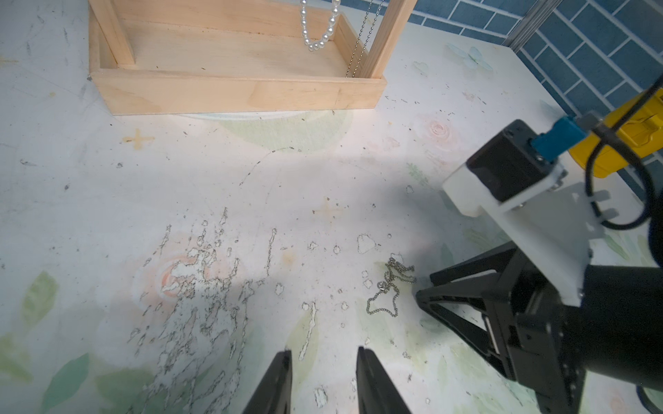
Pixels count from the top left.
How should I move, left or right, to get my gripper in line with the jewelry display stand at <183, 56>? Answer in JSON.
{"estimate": "left"}

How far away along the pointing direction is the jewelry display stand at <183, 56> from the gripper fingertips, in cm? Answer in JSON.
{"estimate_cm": 25.3}

